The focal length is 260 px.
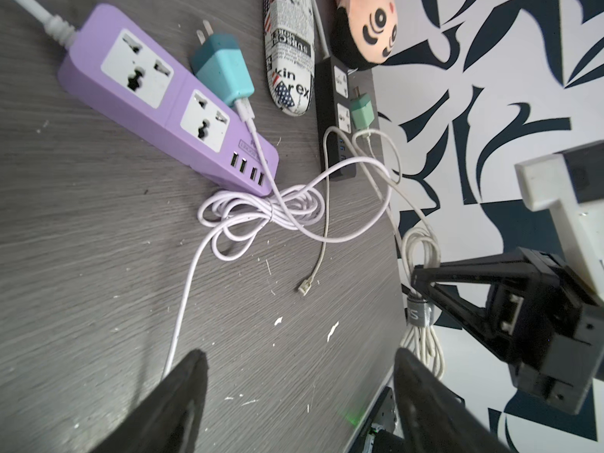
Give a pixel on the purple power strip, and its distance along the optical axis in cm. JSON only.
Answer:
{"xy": [166, 100], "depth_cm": 16.7}

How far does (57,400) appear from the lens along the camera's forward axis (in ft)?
0.468

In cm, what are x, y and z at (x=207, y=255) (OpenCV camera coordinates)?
(-8.1, 2.3, 22.0)

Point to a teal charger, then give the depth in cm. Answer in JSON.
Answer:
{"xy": [224, 75], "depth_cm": 19.6}

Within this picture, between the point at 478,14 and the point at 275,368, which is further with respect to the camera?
the point at 478,14

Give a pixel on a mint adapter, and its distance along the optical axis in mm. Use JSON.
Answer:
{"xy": [361, 108], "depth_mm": 421}

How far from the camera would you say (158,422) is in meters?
0.065

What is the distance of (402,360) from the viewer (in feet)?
0.297

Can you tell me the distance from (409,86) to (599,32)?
28.0cm

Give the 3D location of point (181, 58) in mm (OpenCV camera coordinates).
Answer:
(-101, -132, 209)

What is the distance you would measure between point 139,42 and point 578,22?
63.5cm

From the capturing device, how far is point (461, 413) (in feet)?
0.221

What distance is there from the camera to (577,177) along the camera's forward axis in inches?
6.30

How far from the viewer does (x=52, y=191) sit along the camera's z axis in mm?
144

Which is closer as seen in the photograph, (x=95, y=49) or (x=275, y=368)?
(x=95, y=49)

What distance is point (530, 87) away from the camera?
0.461m

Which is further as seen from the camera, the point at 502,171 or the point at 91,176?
the point at 502,171

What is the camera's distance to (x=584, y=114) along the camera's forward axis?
1.412ft

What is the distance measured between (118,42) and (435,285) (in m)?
0.272
